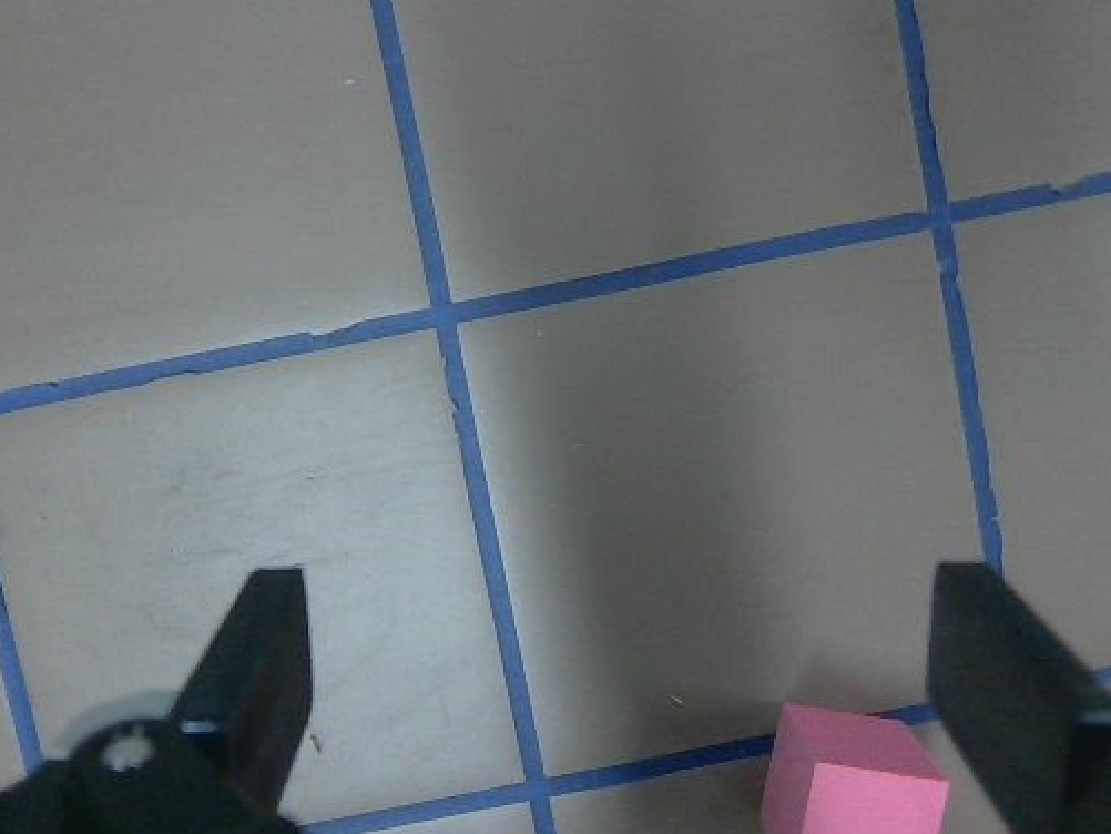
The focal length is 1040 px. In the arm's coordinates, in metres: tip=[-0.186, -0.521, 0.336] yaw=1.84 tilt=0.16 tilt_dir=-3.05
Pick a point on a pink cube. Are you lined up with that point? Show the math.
Pink cube: at (852, 804)
Going straight down, the gripper lands at: (565, 382)
Error right in the image: about 0.121 m
Error up in the image: about -0.180 m
Image right, in the arm's axes = (cos(yaw), sin(yaw)) = (cos(1.84), sin(1.84)) = (-0.266, 0.964)
Image up, in the arm's axes = (-sin(yaw), cos(yaw)) = (-0.964, -0.266)
Move = error right * image right + error up * image up = 0.121 * (-0.266, 0.964) + (-0.180) * (-0.964, -0.266) = (0.141, 0.165) m
Target = tip + move = (-0.186, -0.521) + (0.141, 0.165) = (-0.045, -0.356) m
Length of the move = sqrt(0.141^2 + 0.165^2) = 0.217 m
Lined up (within 0.02 m)? 0.217 >= 0.02, so no
